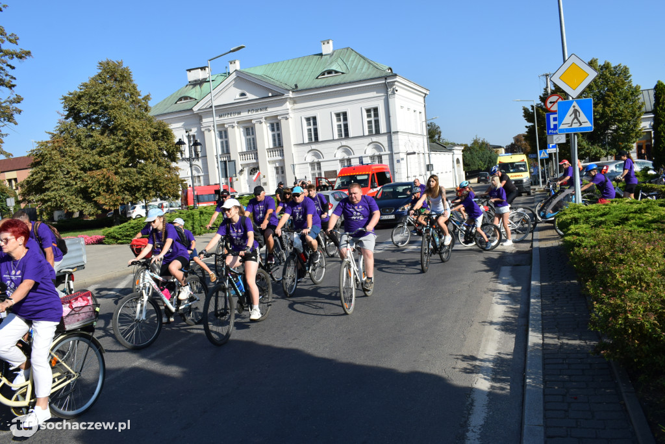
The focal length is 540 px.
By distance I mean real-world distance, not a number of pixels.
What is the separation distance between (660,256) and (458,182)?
222ft

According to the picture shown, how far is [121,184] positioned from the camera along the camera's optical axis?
32.9 meters

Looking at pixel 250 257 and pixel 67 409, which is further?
pixel 250 257

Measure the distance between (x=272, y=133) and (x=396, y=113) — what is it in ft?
41.5

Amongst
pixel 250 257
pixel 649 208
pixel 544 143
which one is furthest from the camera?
pixel 544 143

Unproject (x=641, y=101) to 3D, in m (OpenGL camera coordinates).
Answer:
(25.17, 9.80, -44.16)

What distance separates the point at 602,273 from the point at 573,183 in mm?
9391

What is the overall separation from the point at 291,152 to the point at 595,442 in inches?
1987

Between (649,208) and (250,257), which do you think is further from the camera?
(649,208)

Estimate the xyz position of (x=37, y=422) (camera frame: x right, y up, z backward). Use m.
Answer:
(-2.38, -1.63, -4.39)

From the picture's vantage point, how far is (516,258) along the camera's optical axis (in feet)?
37.5

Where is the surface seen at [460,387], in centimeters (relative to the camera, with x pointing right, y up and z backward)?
(115, -149, -488)

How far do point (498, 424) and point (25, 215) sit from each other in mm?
6565

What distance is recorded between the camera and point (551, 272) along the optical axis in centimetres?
905

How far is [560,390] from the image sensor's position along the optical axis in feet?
14.5

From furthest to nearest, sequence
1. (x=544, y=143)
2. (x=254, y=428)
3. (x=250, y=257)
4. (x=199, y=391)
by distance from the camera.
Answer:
(x=544, y=143) > (x=250, y=257) > (x=199, y=391) > (x=254, y=428)

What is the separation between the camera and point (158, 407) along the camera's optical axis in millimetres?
4840

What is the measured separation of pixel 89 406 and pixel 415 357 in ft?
10.5

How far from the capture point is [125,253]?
18.0 metres

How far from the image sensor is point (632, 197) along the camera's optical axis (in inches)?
581

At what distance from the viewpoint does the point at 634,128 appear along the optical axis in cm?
4194

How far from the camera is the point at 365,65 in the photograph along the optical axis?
52188 mm

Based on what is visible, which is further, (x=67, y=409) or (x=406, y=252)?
(x=406, y=252)
